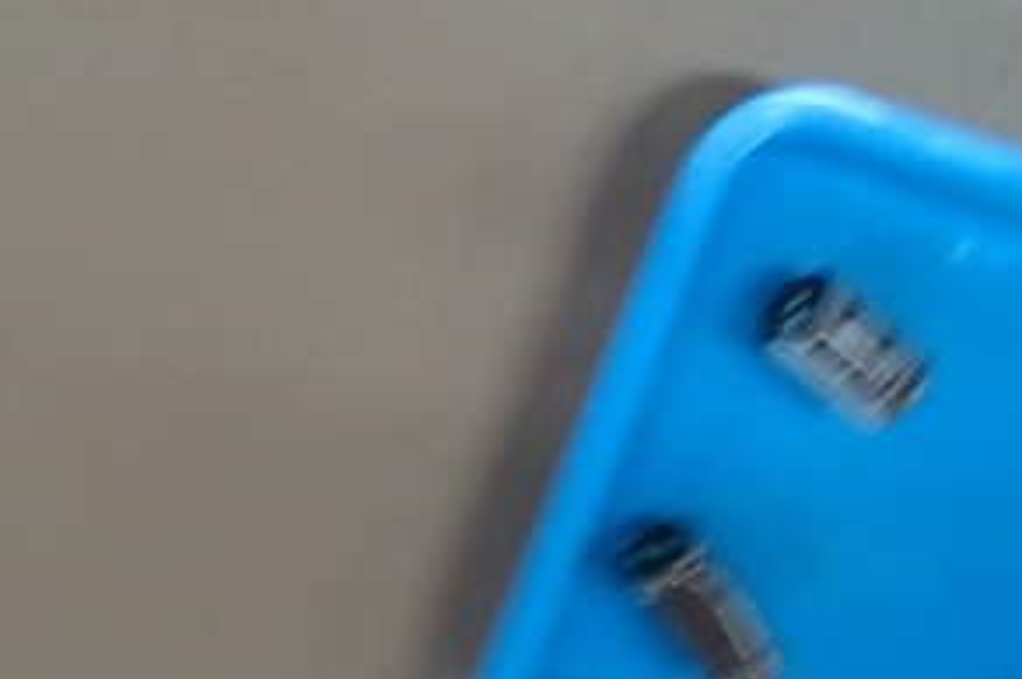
To grasp the small dark component near (831, 341), the gripper must open about 3.0 cm.
Based on the photo, the length of the small dark component near (831, 341) is estimated at 5.3 cm.
